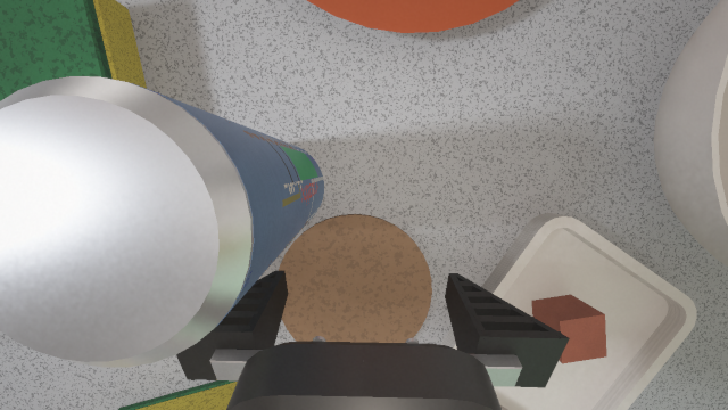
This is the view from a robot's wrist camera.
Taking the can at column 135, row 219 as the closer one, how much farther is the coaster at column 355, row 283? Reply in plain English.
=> Around 0.138 m, I think.
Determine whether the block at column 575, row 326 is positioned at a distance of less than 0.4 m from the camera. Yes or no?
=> Yes
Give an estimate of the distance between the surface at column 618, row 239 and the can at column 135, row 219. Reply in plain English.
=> Looks like 0.252 m.
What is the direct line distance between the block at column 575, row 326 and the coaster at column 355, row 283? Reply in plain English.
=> Approximately 0.130 m.
